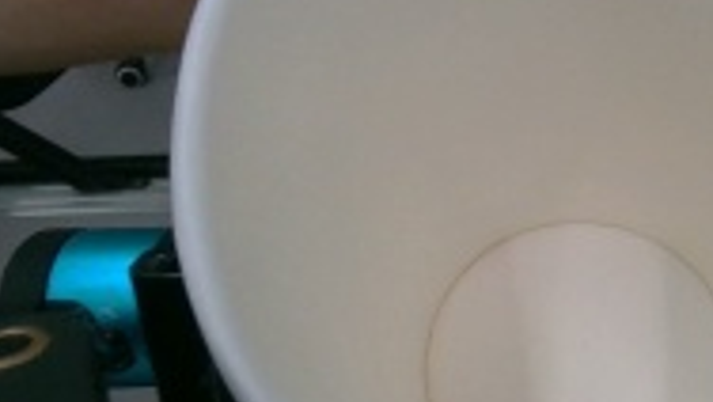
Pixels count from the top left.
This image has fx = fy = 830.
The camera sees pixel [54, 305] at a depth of 3 inches.
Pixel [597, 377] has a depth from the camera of 5 inches.
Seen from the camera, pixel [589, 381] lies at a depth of 5 inches.
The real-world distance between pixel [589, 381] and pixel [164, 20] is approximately 13 inches.
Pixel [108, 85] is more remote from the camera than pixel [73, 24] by 65 inches.
